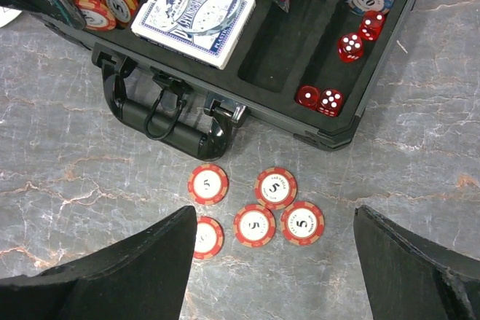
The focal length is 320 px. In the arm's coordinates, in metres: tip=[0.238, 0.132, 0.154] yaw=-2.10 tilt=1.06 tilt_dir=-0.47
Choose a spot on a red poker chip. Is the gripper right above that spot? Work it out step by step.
Red poker chip: pixel (301, 219)
Spot straight below the gripper: (293, 220)
Error right in the picture: about 0.008 m
Error up in the picture: about 0.001 m
Picture right, in the arm's axes = (cos(yaw), sin(yaw)) = (cos(-2.10), sin(-2.10)) = (-0.505, -0.863)
Picture up, in the arm's axes = (-sin(yaw), cos(yaw)) = (0.863, -0.505)
Move = error right * picture right + error up * picture up = 0.008 * (-0.505, -0.863) + 0.001 * (0.863, -0.505) = (-0.003, -0.007) m
Target = tip + move = (0.238, 0.132) + (-0.003, -0.007) = (0.235, 0.125) m
Distance to move = sqrt((-0.003)^2 + (-0.007)^2) = 0.008 m
Lined up (within 0.02 m)? 0.008 < 0.02, so yes
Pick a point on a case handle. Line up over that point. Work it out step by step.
Case handle: pixel (205, 146)
Spot straight below the gripper: (293, 220)
Error right in the picture: about -0.077 m
Error up in the picture: about 0.067 m
Picture right, in the arm's axes = (cos(yaw), sin(yaw)) = (cos(-2.10), sin(-2.10)) = (-0.505, -0.863)
Picture up, in the arm's axes = (-sin(yaw), cos(yaw)) = (0.863, -0.505)
Move = error right * picture right + error up * picture up = -0.077 * (-0.505, -0.863) + 0.067 * (0.863, -0.505) = (0.097, 0.033) m
Target = tip + move = (0.238, 0.132) + (0.097, 0.033) = (0.335, 0.165) m
Distance to move = sqrt(0.097^2 + 0.033^2) = 0.102 m
Already lined up (within 0.02 m)? 0.102 >= 0.02, so no
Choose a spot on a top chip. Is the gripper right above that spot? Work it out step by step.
Top chip: pixel (207, 182)
Spot straight below the gripper: (293, 220)
Error right in the picture: about -0.082 m
Error up in the picture: about 0.037 m
Picture right, in the arm's axes = (cos(yaw), sin(yaw)) = (cos(-2.10), sin(-2.10)) = (-0.505, -0.863)
Picture up, in the arm's axes = (-sin(yaw), cos(yaw)) = (0.863, -0.505)
Move = error right * picture right + error up * picture up = -0.082 * (-0.505, -0.863) + 0.037 * (0.863, -0.505) = (0.073, 0.052) m
Target = tip + move = (0.238, 0.132) + (0.073, 0.052) = (0.311, 0.184) m
Distance to move = sqrt(0.073^2 + 0.052^2) = 0.090 m
Lined up (within 0.02 m)? 0.090 >= 0.02, so no
